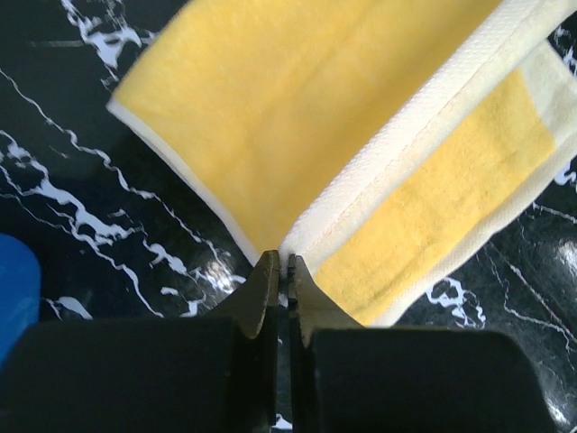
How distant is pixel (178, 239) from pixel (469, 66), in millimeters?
Straight line: 194 mm.
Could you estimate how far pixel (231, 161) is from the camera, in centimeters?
About 22.7 cm.
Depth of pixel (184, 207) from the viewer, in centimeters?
Looks like 23.8 cm.
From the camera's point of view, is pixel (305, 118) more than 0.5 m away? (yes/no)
no
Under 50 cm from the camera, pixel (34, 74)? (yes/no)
yes
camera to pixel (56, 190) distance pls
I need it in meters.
It's about 0.228 m away.
